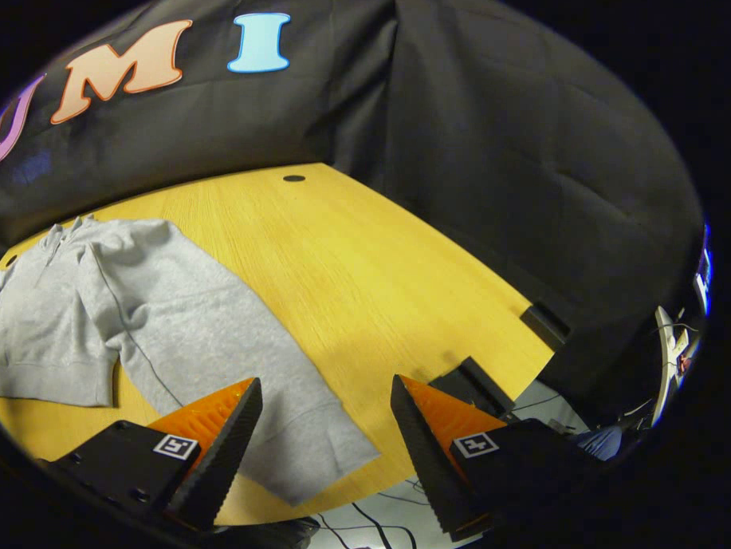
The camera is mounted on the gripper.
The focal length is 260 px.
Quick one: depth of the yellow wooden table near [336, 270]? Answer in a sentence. The yellow wooden table near [336, 270] is at a depth of 315 millimeters.
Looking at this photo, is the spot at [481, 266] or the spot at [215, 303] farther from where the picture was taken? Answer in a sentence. Of the spot at [481, 266] and the spot at [215, 303], the camera is farther from the spot at [481, 266].
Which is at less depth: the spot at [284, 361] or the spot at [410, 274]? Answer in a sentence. For the spot at [284, 361] versus the spot at [410, 274], closer to the camera is the spot at [284, 361].
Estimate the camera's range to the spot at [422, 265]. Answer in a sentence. The camera is separated from the spot at [422, 265] by 348 millimeters.
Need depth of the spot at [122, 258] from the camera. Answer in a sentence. The photo places the spot at [122, 258] at a depth of 200 millimeters.
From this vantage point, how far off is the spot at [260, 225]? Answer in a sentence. Along the camera's viewing axis, the spot at [260, 225] is 377 millimeters out.
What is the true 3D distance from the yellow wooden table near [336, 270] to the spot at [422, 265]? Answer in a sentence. The segment joining the yellow wooden table near [336, 270] and the spot at [422, 265] has a length of 119 millimeters.
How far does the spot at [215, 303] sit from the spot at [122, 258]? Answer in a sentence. As the crow flies, the spot at [122, 258] to the spot at [215, 303] is 146 millimeters.
